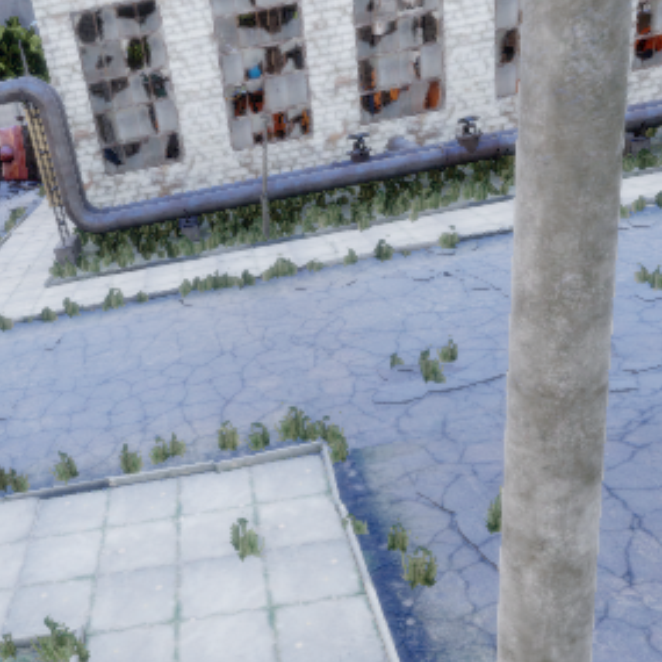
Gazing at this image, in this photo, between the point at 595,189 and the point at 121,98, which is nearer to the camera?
the point at 595,189

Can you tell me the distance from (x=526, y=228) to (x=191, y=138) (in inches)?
972

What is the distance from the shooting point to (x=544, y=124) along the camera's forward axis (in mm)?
3234

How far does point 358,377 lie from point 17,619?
22.7 feet

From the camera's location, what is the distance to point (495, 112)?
28.4m

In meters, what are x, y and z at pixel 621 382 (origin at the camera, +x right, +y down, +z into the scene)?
(3.99, 0.84, 11.58)

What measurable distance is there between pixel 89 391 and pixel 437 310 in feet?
22.5

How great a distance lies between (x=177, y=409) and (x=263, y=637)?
574 centimetres

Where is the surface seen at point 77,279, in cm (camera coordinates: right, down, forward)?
(-733, -145, 2089)

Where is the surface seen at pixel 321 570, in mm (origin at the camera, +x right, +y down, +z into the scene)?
(-115, 2657, 8043)

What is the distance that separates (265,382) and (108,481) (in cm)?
372

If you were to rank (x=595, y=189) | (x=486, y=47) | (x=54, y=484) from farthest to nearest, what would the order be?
(x=486, y=47) > (x=54, y=484) > (x=595, y=189)

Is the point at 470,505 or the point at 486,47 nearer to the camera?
the point at 470,505

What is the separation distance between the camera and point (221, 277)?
716 inches

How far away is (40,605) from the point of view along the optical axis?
7.73 m

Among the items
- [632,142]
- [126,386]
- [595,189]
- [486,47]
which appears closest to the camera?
[595,189]

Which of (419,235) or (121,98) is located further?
(121,98)

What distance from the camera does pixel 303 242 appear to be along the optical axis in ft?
70.1

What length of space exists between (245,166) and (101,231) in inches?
259

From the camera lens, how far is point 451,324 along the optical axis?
14455 millimetres

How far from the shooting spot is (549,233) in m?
3.36

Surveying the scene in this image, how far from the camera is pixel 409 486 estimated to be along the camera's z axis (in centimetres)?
949

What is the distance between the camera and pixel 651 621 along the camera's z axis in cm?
711
